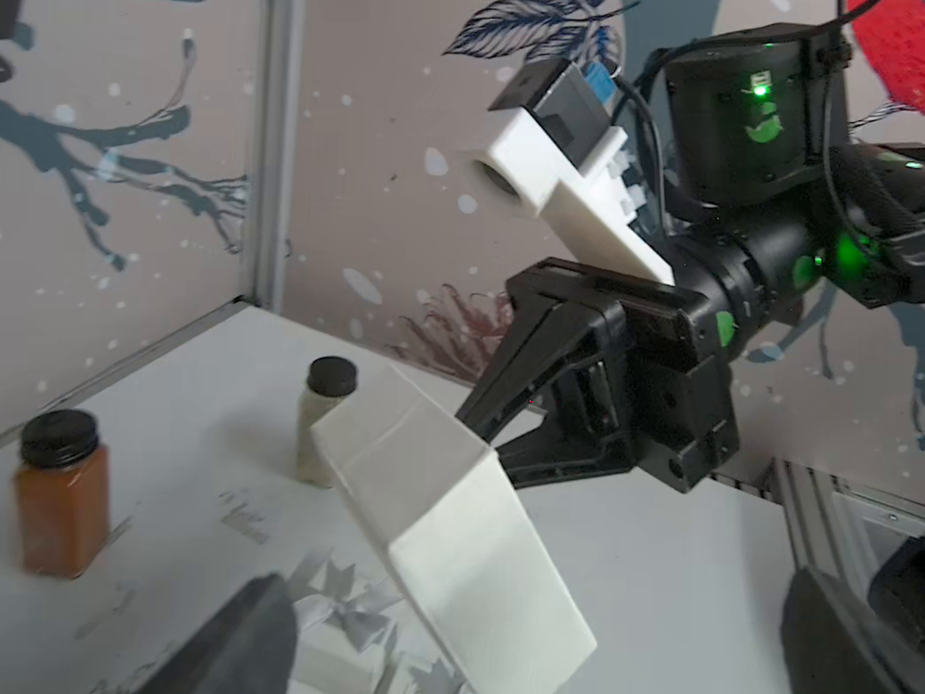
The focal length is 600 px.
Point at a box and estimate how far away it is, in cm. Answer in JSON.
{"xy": [462, 551], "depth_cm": 13.8}
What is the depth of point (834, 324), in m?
0.702
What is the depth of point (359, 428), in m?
0.179
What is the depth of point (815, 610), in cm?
8.7
